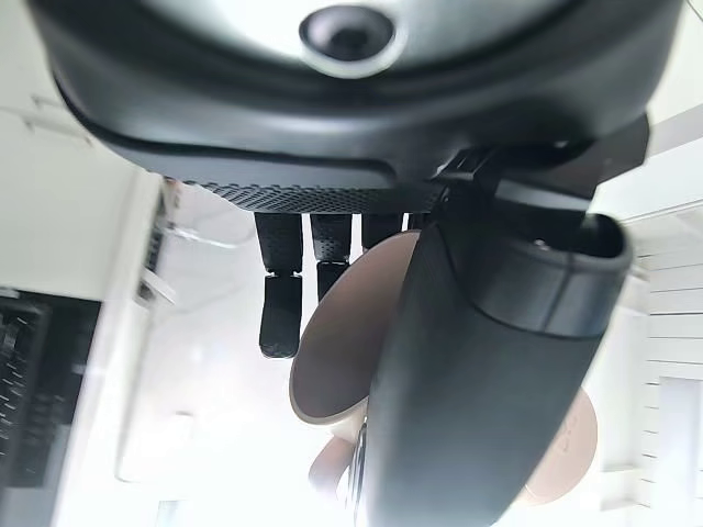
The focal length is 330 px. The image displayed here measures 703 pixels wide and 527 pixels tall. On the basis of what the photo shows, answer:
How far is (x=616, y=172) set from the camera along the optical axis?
5.6 cm

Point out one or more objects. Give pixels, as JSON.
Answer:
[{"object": "mug", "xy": [352, 342]}]

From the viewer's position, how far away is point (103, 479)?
0.739 m

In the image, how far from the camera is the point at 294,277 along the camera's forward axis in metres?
0.161

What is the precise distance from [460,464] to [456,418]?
0.047ft

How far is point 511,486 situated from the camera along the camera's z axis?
0.075 m

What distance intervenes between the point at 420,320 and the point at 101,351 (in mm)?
904

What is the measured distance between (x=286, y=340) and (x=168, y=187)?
1108 mm

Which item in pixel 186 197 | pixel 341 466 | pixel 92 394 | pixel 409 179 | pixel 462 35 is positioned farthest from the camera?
pixel 186 197

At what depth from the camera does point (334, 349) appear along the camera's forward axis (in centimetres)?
14.3

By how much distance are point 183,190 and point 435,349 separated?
145.9 cm

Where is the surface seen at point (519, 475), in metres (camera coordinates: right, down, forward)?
(0.034, 0.044, 0.073)

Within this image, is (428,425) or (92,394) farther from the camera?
(92,394)

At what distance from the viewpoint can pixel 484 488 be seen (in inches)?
3.04

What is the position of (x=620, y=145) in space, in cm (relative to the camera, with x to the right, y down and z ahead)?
(4.1, -2.1, 5.3)

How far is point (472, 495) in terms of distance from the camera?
7.9 cm

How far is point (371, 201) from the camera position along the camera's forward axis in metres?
0.089

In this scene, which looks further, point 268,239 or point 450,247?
point 268,239
